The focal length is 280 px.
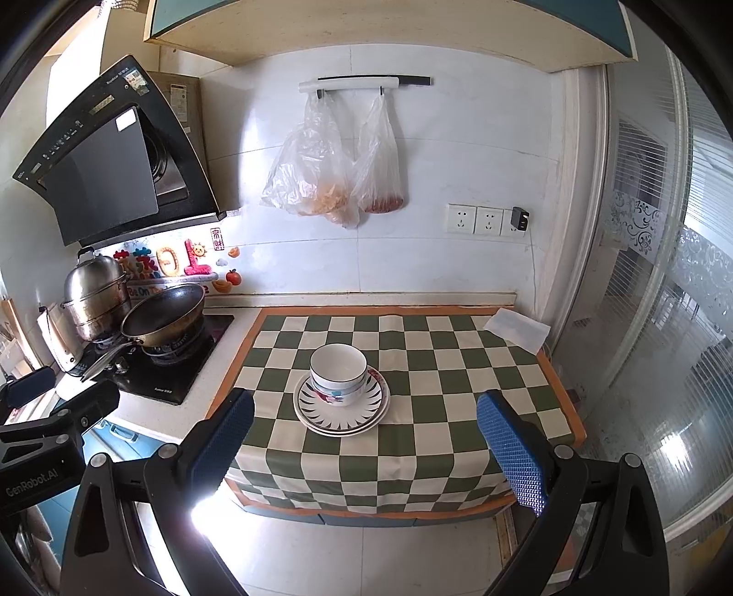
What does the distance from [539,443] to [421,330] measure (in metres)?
0.745

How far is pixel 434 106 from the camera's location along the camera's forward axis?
0.594m

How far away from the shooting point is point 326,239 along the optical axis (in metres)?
0.832

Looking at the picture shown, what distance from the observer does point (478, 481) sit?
52.0cm

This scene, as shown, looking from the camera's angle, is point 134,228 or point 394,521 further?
point 394,521

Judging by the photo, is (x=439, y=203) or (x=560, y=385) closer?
(x=560, y=385)

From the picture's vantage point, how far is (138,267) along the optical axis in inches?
35.60

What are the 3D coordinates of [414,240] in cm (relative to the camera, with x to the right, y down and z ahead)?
(14.8, -22.2, 82.1)

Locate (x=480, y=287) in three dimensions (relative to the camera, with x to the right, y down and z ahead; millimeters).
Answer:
(385, -92, 895)

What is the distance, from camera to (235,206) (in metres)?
0.774

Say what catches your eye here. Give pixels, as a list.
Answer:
- glass door [664, 298]

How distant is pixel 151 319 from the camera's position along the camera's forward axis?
29.96 inches

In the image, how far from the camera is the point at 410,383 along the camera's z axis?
2.150 feet

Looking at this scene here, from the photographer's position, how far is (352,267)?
0.880m

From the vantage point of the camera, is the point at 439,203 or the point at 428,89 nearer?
the point at 428,89

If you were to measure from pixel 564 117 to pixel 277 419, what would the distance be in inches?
43.08

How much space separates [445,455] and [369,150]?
2.301 ft

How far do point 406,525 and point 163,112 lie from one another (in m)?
1.562
